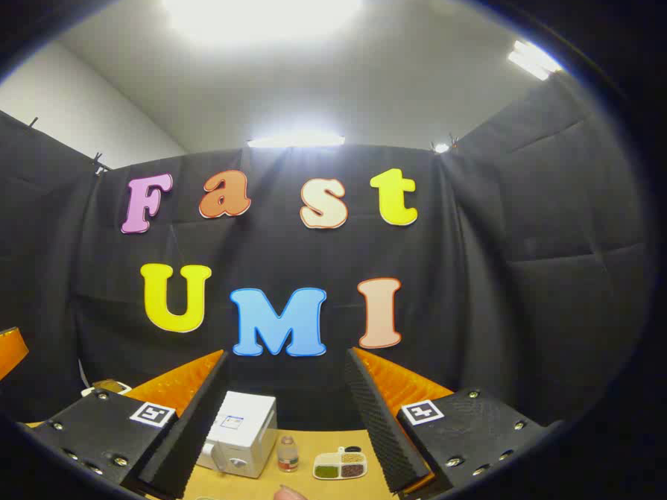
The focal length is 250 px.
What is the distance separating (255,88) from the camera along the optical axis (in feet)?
5.03

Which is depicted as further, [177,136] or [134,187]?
[177,136]

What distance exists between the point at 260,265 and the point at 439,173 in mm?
939

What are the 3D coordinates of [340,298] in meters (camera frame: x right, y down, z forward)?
(0.030, 0.191, 0.822)

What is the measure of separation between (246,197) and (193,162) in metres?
0.37

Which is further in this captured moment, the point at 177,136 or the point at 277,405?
the point at 177,136

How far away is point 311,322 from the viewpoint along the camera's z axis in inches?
31.02

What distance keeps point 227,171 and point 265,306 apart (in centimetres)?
65.5

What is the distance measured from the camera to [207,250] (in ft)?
2.63

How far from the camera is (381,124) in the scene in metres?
2.16

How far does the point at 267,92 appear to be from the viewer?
1617 millimetres

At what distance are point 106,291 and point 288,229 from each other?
0.88 m

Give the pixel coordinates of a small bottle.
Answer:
[288, 453]

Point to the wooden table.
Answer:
[323, 490]

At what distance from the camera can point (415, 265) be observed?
88.7cm

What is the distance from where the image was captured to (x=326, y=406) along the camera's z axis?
0.71 m

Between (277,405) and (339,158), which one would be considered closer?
(277,405)

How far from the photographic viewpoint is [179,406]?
0.213ft

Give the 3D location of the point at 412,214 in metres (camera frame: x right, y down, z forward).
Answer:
(0.334, -0.166, 0.949)
